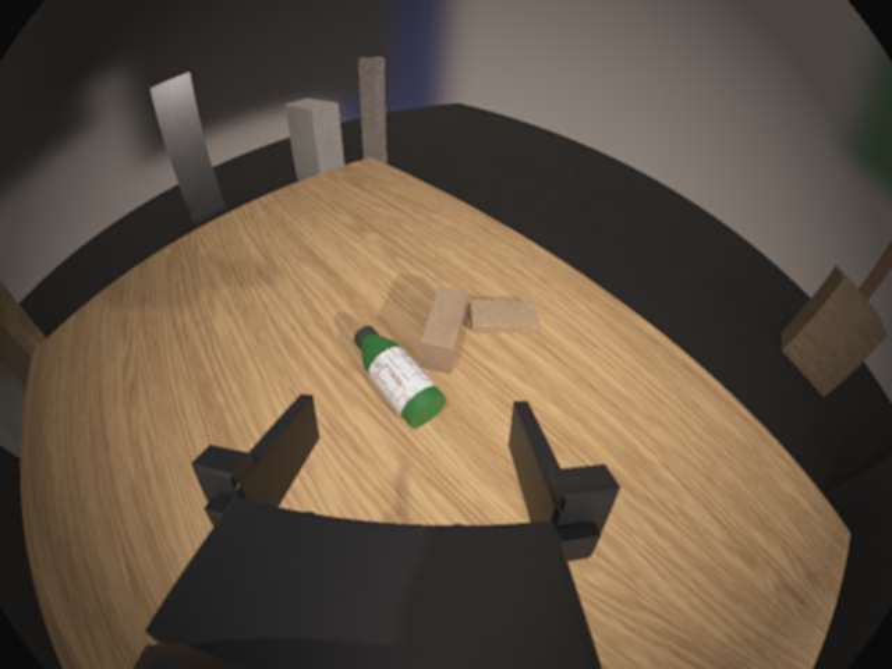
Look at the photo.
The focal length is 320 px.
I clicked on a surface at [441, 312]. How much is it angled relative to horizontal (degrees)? 0
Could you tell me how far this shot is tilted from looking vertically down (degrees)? 39
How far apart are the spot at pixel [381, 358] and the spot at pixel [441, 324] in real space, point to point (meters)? 0.078
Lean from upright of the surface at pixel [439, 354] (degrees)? 0
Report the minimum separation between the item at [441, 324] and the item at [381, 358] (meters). 0.011
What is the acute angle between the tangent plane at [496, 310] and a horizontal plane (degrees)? 0
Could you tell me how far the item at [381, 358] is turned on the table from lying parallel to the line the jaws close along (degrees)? 50
